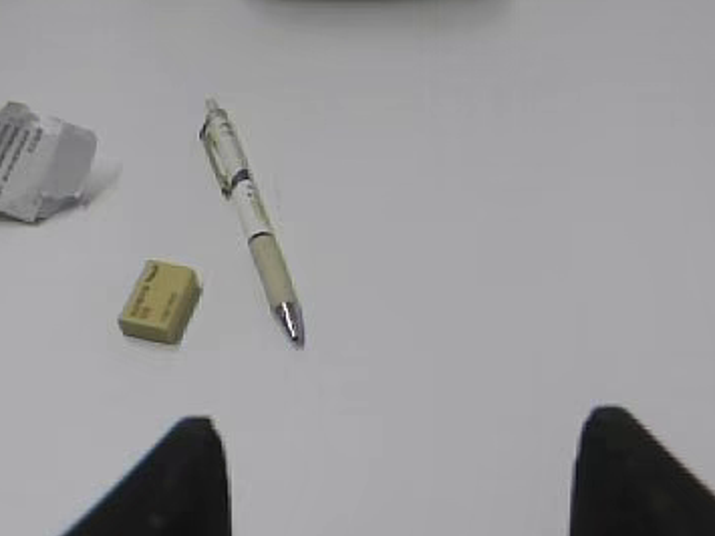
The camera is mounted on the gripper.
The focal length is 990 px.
Once the photo is flipped top to bottom, which side of the frame holds the eraser, right or left?
Answer:
Left
Which direction in the picture, right or left, would the eraser travel if it were pushed directly toward the gripper?
Answer:
Right
